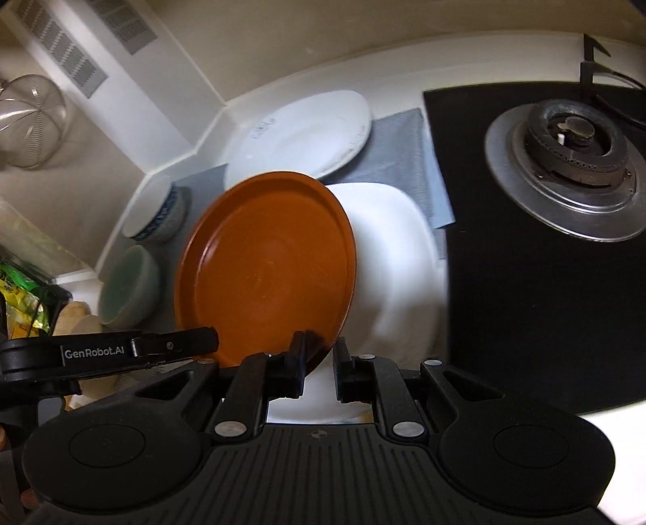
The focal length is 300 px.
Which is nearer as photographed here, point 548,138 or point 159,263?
point 548,138

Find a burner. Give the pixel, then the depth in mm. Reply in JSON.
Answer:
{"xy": [565, 149], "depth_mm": 178}

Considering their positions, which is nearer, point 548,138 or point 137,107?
point 548,138

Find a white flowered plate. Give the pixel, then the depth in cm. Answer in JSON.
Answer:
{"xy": [395, 262], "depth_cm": 22.9}

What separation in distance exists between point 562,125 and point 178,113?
52.3 centimetres

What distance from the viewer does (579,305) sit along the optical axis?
0.158 meters

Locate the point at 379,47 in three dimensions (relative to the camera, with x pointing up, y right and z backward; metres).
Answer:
(0.353, 0.090, -0.375)

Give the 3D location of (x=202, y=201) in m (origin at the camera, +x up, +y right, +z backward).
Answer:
(0.107, -0.186, -0.432)

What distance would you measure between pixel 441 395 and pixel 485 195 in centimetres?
22.4

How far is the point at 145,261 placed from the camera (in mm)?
340

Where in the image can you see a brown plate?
[267,262]

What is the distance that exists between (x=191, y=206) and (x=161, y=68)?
25.1 cm

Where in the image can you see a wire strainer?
(32, 121)

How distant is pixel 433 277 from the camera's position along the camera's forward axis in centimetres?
21.0

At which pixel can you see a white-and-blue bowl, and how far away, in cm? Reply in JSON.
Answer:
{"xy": [157, 209], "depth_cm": 37.3}

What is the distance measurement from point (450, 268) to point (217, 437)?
209mm

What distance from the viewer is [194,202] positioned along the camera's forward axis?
439 mm

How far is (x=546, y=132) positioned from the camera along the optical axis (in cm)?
19.3

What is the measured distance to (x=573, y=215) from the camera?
7.27 inches

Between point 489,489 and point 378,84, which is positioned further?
point 378,84

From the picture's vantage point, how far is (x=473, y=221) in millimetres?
229

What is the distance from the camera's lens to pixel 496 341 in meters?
0.179

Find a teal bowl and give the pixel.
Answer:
[128,287]
